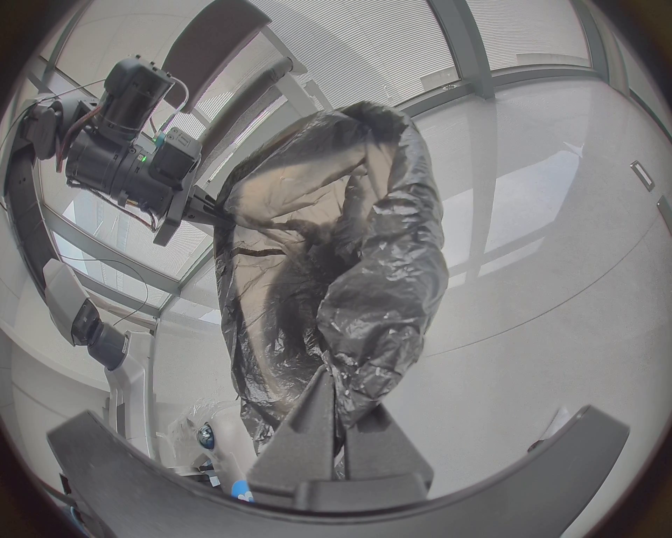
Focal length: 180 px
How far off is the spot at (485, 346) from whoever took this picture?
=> 10.2 in
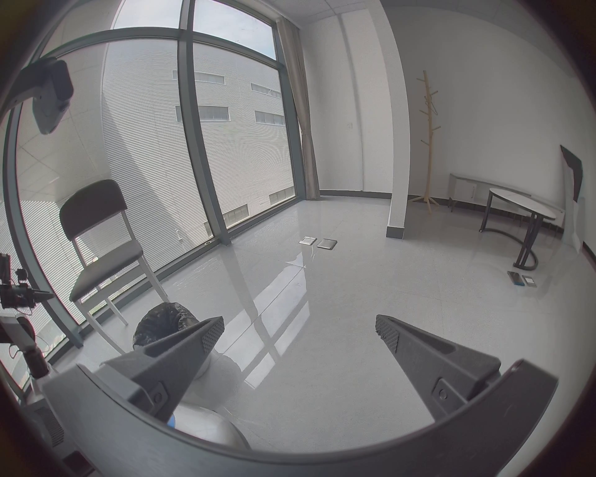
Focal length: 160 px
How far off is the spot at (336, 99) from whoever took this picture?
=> 70.6 in
